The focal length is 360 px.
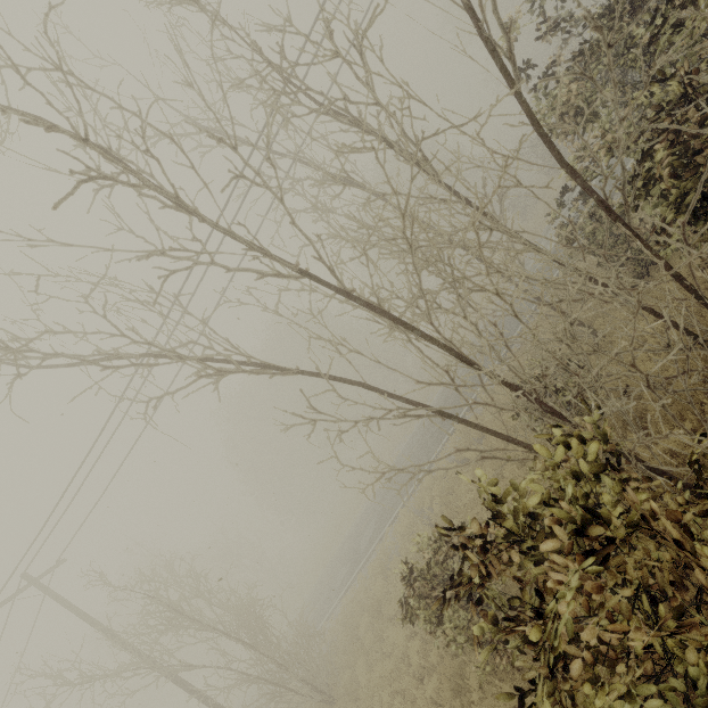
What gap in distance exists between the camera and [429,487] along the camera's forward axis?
15655 millimetres

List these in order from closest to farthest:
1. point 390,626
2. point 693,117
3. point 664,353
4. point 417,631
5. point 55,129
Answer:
point 55,129, point 693,117, point 664,353, point 417,631, point 390,626

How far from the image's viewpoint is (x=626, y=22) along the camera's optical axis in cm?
573

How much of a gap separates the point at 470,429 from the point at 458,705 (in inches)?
357

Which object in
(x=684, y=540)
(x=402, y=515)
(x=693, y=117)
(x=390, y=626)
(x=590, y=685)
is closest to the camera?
(x=684, y=540)

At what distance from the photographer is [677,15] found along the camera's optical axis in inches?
115

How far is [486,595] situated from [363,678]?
1045 centimetres

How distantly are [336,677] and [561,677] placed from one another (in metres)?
14.1

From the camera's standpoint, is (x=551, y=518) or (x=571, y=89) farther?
(x=571, y=89)

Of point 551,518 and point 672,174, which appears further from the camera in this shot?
point 672,174

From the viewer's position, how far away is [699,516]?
3094mm

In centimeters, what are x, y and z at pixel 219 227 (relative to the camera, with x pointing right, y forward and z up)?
(-155, 416, 146)

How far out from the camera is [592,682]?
124 inches

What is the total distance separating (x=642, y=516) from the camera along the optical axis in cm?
234

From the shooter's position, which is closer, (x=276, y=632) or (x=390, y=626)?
(x=390, y=626)

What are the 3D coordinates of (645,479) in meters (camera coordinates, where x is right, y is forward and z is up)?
(2.78, 3.51, -1.20)

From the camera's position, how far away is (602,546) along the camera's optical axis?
2696 mm
